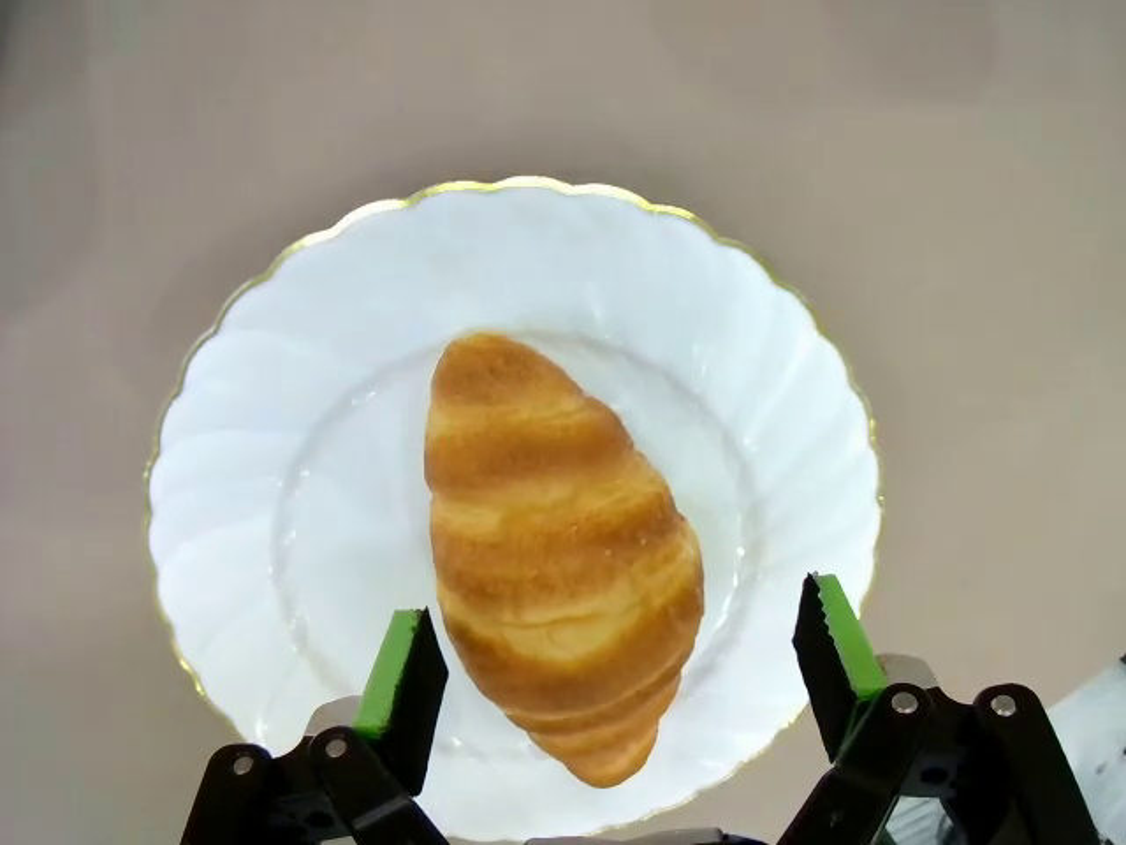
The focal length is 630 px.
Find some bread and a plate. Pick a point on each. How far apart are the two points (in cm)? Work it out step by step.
Bread: pixel (560, 537), depth ≈ 13.9 cm
Plate: pixel (287, 488), depth ≈ 15.4 cm
Offset in the image plane ≈ 7.2 cm
Depth offset = 15.4 - 13.9 = 1.5 cm
Total distance = sqrt(offset in the image plane^2 + depth offset^2) = sqrt(7.2^2 + 1.5^2) = 7.4 cm
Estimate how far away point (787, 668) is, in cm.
19.2
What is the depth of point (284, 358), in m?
0.14
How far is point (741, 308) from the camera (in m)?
0.15
